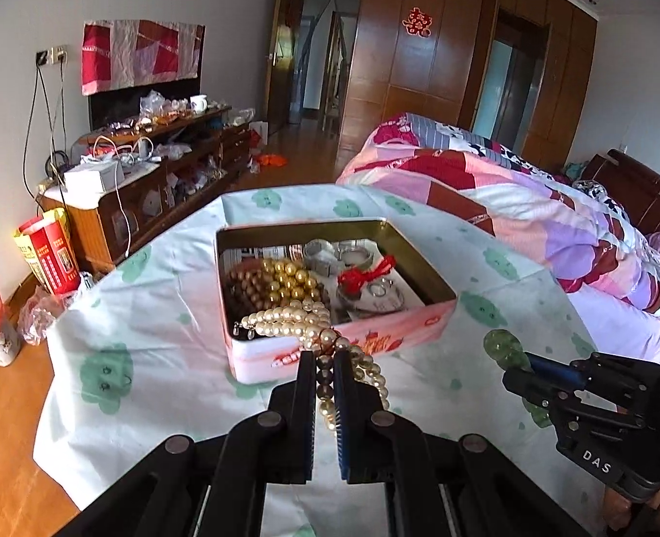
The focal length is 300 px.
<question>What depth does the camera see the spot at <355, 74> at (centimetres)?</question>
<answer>258.5 centimetres.</answer>
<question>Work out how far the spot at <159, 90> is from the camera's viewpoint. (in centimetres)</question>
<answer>121.7 centimetres.</answer>
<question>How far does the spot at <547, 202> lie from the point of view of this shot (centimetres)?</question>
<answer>70.2 centimetres.</answer>
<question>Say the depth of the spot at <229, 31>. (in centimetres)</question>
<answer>172.6 centimetres.</answer>
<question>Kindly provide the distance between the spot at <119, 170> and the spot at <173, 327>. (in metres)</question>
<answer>0.964 metres.</answer>
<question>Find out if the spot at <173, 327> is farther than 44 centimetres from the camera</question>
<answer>Nope.</answer>
